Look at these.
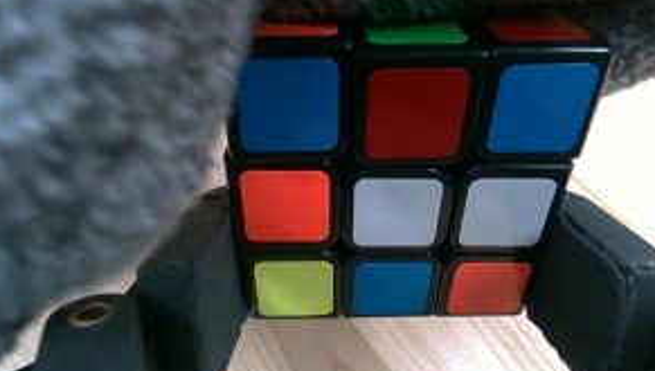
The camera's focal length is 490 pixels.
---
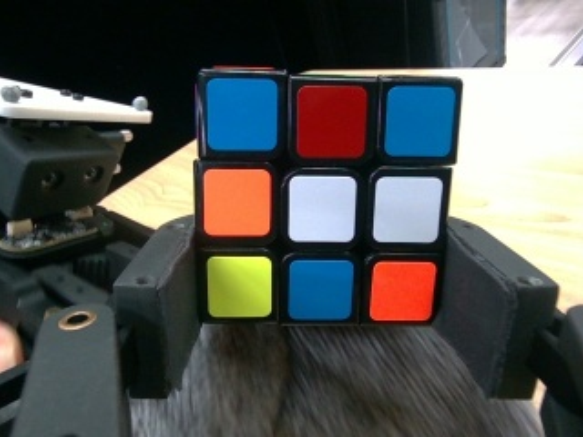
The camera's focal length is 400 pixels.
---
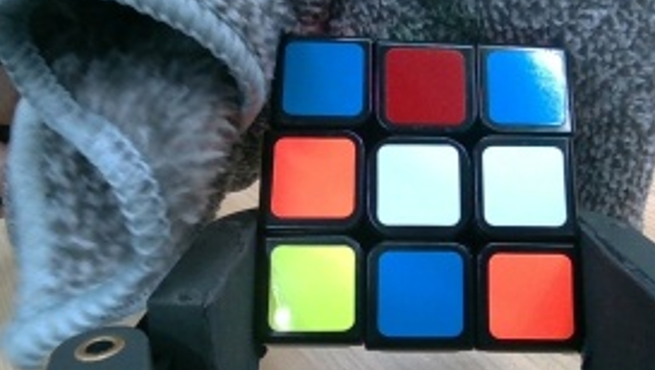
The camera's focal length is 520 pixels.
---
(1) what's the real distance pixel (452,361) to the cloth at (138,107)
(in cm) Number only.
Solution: 15.5
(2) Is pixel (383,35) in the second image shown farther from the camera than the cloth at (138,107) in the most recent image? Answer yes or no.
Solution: yes
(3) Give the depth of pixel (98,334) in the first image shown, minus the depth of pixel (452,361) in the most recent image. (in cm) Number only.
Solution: -14.0
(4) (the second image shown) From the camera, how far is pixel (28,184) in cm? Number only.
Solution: 13.7
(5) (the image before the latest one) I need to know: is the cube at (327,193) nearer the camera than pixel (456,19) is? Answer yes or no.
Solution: yes
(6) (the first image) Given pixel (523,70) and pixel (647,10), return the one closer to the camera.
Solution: pixel (523,70)
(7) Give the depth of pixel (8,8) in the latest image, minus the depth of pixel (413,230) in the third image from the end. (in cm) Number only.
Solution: 2.0
